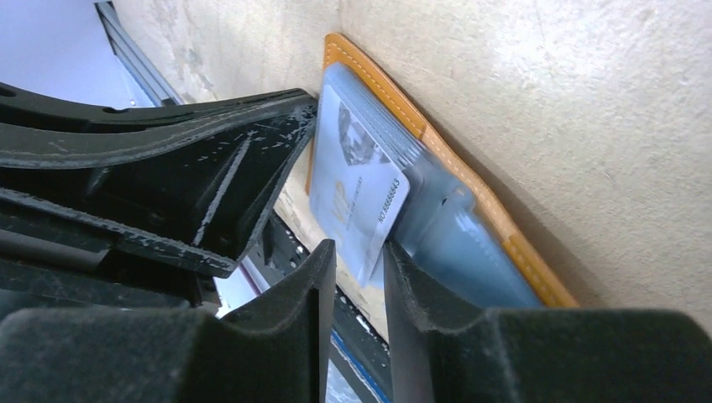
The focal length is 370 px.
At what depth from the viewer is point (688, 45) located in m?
0.067

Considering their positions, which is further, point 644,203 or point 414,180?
point 414,180

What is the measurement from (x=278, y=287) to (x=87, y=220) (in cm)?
7.4

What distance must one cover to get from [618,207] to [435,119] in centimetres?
5.9

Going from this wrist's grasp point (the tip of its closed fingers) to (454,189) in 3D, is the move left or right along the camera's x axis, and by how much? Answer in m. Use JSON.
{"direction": "right", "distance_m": 0.030}

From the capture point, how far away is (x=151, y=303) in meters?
0.135

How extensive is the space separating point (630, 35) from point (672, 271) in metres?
0.055

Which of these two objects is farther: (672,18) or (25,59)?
(25,59)

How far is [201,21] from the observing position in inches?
9.23

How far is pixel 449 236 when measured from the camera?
11.8cm

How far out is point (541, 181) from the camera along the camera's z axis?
10.2 centimetres

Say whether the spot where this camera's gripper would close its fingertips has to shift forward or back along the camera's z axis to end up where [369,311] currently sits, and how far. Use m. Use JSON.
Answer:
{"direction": "forward", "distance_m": 0.089}

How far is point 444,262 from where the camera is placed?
124 millimetres

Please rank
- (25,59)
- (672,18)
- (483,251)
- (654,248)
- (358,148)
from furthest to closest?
(25,59)
(358,148)
(483,251)
(654,248)
(672,18)

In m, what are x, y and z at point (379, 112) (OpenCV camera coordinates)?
(0.006, -0.033, 0.126)

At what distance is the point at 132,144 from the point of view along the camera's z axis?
0.122 m

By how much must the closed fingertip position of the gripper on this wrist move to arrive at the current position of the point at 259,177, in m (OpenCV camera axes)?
(-0.043, -0.028, 0.007)

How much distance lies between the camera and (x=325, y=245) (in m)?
0.134

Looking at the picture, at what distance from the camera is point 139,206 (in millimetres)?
136

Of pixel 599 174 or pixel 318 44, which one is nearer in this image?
pixel 599 174

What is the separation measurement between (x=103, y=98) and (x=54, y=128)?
0.502m

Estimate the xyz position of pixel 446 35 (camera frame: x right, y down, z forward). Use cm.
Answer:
(2.4, -4.9, 10.4)

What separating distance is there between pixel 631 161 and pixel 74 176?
160 millimetres

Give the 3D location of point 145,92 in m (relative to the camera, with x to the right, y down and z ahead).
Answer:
(-0.273, -0.144, 0.454)

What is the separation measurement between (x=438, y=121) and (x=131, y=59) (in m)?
0.471

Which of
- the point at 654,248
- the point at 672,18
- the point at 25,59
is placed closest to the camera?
the point at 672,18

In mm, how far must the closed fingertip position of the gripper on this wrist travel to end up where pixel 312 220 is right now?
98
